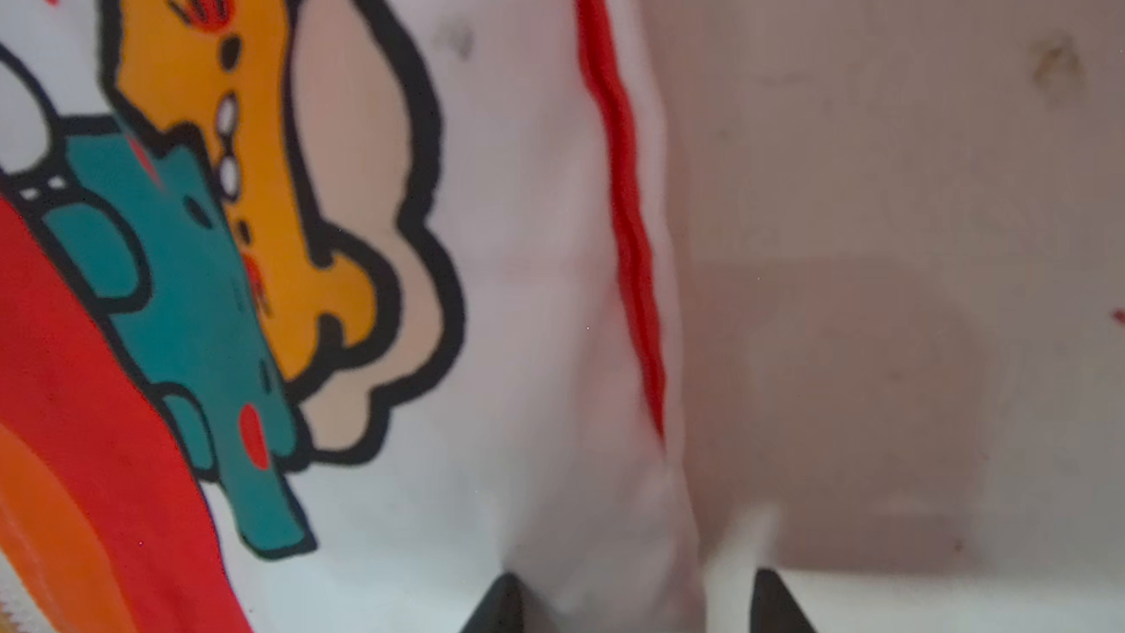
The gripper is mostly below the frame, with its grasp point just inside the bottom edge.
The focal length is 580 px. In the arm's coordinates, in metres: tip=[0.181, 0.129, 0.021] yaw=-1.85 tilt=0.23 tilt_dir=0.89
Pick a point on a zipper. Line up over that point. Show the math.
Zipper: at (7, 593)
Where the gripper would land: (648, 605)
Gap right in the picture: about -0.181 m
Gap up in the picture: about -0.052 m (measured parallel to the ground, though from here the point appears above the landing spot)
Picture right, in the arm's axes = (cos(yaw), sin(yaw)) = (cos(-1.85), sin(-1.85)) = (-0.276, -0.961)
Picture up, in the arm's axes = (-sin(yaw), cos(yaw)) = (0.961, -0.276)
Move = gap right * picture right + gap up * picture up = -0.181 * (-0.276, -0.961) + (-0.052) * (0.961, -0.276) = (0.000, 0.188) m
Goal = tip + move = (0.181, 0.129) + (0.000, 0.188) = (0.181, 0.317) m
Distance to move = sqrt(0.000^2 + 0.188^2) = 0.188 m
Lined up before moving (within 0.02 m)? 0.188 >= 0.02, so no
